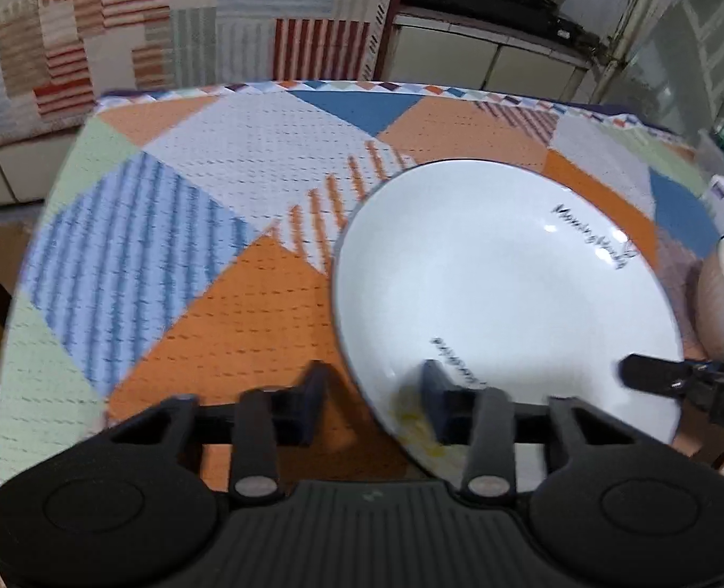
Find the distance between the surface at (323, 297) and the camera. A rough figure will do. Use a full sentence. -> The surface at (323, 297) is at a depth of 199 mm.
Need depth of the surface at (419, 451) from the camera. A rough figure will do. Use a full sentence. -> Measured from the camera, the surface at (419, 451) is 139 mm away.
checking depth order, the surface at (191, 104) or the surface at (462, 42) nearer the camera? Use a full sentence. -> For the surface at (191, 104) versus the surface at (462, 42), closer to the camera is the surface at (191, 104).
